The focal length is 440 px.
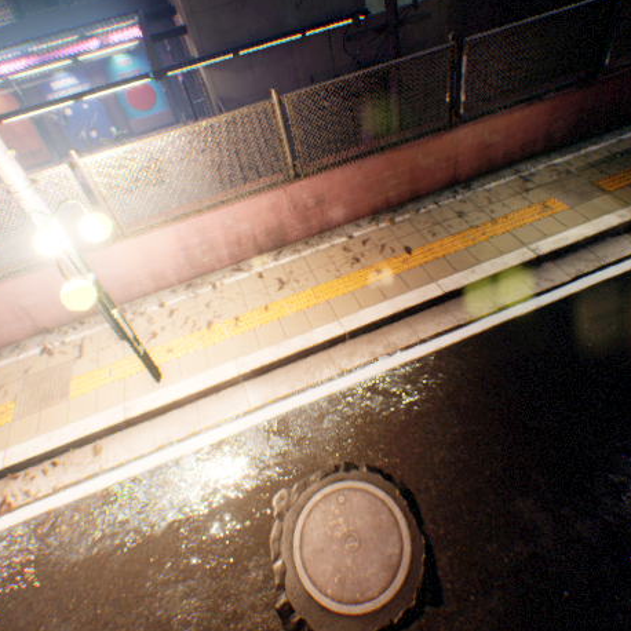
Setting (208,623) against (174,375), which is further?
(174,375)

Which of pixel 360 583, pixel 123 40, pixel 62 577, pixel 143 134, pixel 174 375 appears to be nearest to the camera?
pixel 360 583

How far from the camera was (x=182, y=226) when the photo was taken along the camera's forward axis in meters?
5.94

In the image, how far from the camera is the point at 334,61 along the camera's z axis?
15.6m

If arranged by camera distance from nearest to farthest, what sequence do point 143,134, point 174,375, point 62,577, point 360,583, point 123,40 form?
point 360,583
point 62,577
point 174,375
point 123,40
point 143,134

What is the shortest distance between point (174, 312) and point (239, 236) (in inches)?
55.8

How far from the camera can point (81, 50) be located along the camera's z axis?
22.2 meters

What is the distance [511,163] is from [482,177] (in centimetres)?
58

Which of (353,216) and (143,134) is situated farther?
(143,134)

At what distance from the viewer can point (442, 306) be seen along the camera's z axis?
5749mm

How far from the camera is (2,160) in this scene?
405 centimetres

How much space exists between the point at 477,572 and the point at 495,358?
7.12 ft

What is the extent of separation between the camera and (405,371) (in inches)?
206

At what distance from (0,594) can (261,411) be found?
9.45ft

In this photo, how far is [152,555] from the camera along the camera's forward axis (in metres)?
4.41

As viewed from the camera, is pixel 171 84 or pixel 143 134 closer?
pixel 171 84

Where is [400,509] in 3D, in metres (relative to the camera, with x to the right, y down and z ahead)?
(0.78, 1.76, 4.29)

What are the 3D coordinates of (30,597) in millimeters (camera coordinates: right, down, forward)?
(-2626, 2566, 4358)

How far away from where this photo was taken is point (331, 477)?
4594 mm

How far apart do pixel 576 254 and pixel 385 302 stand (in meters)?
2.74

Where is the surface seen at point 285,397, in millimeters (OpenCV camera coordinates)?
(-348, 930, 5284)

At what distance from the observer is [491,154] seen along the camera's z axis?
6.89m

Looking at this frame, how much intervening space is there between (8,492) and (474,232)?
660 cm
